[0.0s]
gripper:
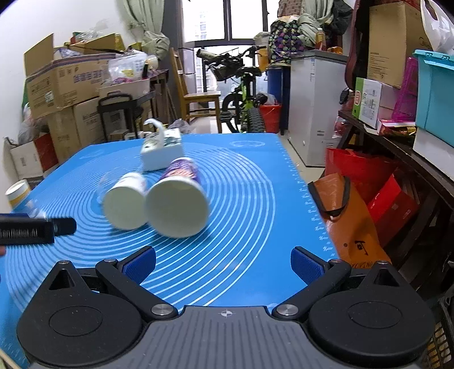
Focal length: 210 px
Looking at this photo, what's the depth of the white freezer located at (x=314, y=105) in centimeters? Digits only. 115.6
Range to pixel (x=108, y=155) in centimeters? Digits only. 53.1
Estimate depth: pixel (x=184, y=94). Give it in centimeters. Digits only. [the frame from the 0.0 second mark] 180.5
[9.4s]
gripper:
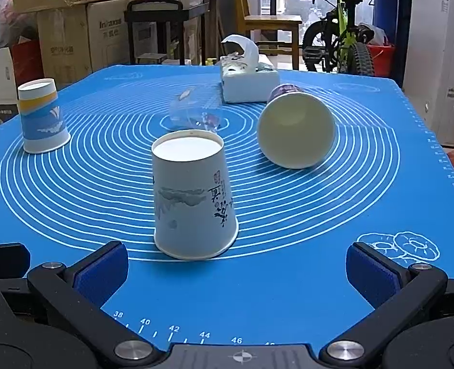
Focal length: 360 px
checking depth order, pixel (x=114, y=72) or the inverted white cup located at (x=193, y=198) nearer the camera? inverted white cup located at (x=193, y=198)
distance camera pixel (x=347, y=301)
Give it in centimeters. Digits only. 21.8
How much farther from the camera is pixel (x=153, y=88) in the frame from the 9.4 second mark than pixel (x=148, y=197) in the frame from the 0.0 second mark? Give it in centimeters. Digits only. 40.3
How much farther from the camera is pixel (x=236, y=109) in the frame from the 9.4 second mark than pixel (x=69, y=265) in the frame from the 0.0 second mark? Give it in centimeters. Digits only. 45.8
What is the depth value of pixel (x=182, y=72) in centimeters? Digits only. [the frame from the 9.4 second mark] 74.8
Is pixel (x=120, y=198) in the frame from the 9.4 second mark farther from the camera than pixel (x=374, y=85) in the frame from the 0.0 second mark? No
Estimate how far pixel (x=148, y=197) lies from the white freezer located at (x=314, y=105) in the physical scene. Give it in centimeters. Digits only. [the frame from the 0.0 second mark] 127.3
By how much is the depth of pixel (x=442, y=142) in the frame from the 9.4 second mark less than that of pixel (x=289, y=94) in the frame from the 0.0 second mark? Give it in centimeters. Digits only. 36.3
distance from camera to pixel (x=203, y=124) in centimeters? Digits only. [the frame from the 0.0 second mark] 235.7
